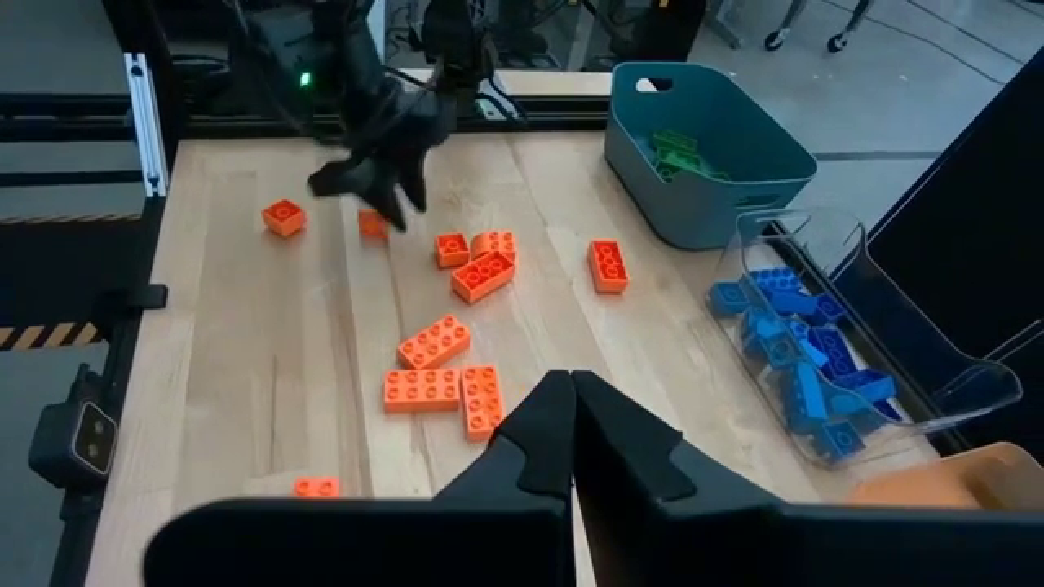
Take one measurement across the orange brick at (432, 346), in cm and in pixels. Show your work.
True size ≈ 6.7 cm
Edges: (404, 364), (465, 326)
Apparent size = √((465 − 404)² + (364 − 326)²) = 72 px
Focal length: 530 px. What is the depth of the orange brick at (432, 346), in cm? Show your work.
Depth = focal length × true size / apparent size = 530 × 6.7 / 72 = 49.3 cm
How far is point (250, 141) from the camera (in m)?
0.67
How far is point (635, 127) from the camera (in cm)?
77.3
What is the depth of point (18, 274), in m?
1.41
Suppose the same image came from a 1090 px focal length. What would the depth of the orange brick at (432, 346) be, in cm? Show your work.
Depth = focal length × true size / apparent size = 1090 × 6.7 / 72 = 101.4 cm
